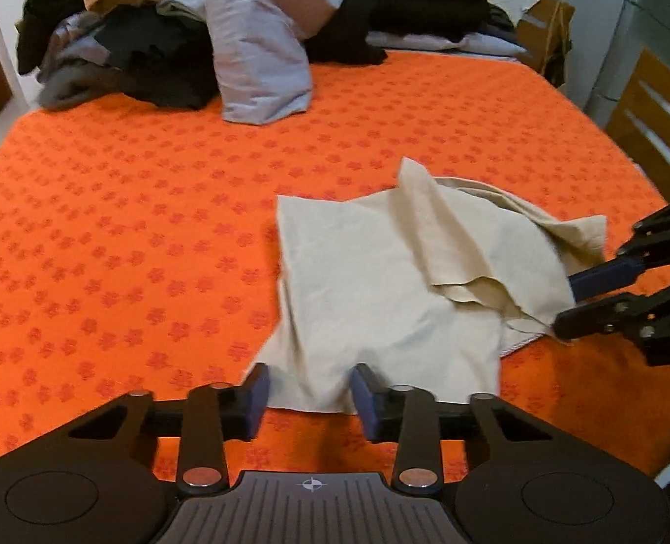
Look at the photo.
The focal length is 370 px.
From where the picture was taken, the crumpled beige garment at (381,275) is about 19.6 centimetres away.
Pixel (36,399) has a depth from the camera of 15.0 centimetres.
Taking depth into account, the crumpled beige garment at (381,275) and the orange patterned bedspread at (120,235) are 17.9 centimetres apart.
Ranking the orange patterned bedspread at (120,235) and pixel (554,136) by depth, the farther comes out as pixel (554,136).
The distance between the camera and pixel (235,161) comes out to 27.7 centimetres.
Weighing pixel (202,180) against pixel (443,338) for camera distance, the nearer is pixel (443,338).
Pixel (443,338) and pixel (38,434) are 23.0 centimetres apart.
